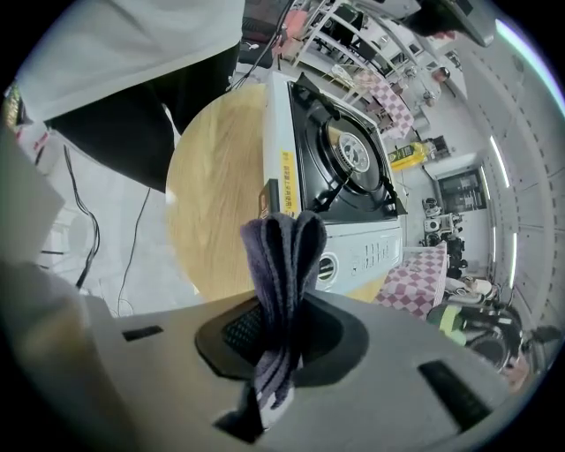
Input: Could you check if the point at column 407, row 240 is closer to the camera than 4000 millimetres?
[A] No [B] Yes
Output: [B]
Input: How far does the camera sit from the point at column 397, row 286?
[A] 370 millimetres [B] 690 millimetres
Output: [B]
Input: What depth would a depth sensor at the camera report for the point at column 396, row 288?
[A] 1031 millimetres [B] 2319 millimetres [C] 1547 millimetres [D] 688 millimetres
Output: [D]
